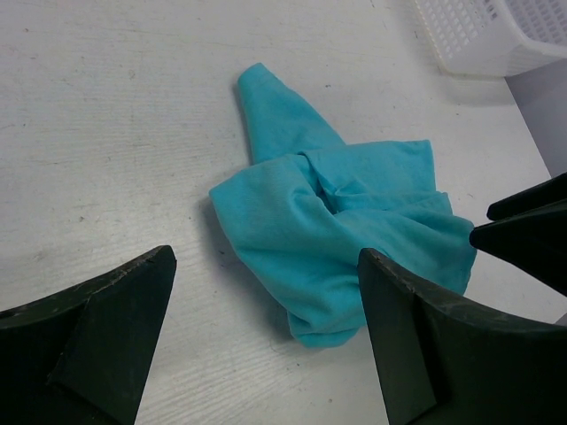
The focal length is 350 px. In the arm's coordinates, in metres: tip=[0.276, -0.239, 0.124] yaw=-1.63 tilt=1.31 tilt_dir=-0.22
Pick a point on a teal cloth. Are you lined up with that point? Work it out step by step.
Teal cloth: at (386, 210)
Going straight down, the gripper lands at: (191, 292)
Error right in the picture ≈ 0.113 m
Error up in the picture ≈ 0.056 m
Picture right, in the arm's axes = (cos(yaw), sin(yaw)) = (cos(-1.63), sin(-1.63)) = (-0.059, -0.998)
Picture up, in the arm's axes = (-sin(yaw), cos(yaw)) = (0.998, -0.059)
Move = error right × picture right + error up × picture up = 0.113 × (-0.059, -0.998) + 0.056 × (0.998, -0.059) = (0.049, -0.116) m
Goal = tip + move = (0.276, -0.239) + (0.049, -0.116) = (0.325, -0.355) m
Length of the move = √(0.049² + (-0.116)²) = 0.126 m
Lined up (within 0.02 m)? 0.126 ≥ 0.02, so no
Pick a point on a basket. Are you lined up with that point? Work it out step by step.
Basket: at (481, 37)
Going straight down, the gripper lands at: (191, 292)
Error right in the picture ≈ 0.303 m
Error up in the picture ≈ 0.320 m
Picture right, in the arm's axes = (cos(yaw), sin(yaw)) = (cos(-1.63), sin(-1.63)) = (-0.059, -0.998)
Picture up, in the arm's axes = (-sin(yaw), cos(yaw)) = (0.998, -0.059)
Move = error right × picture right + error up × picture up = 0.303 × (-0.059, -0.998) + 0.320 × (0.998, -0.059) = (0.301, -0.321) m
Goal = tip + move = (0.276, -0.239) + (0.301, -0.321) = (0.577, -0.560) m
Length of the move = √(0.301² + (-0.321)²) = 0.440 m
Lined up (within 0.02 m)? 0.440 ≥ 0.02, so no
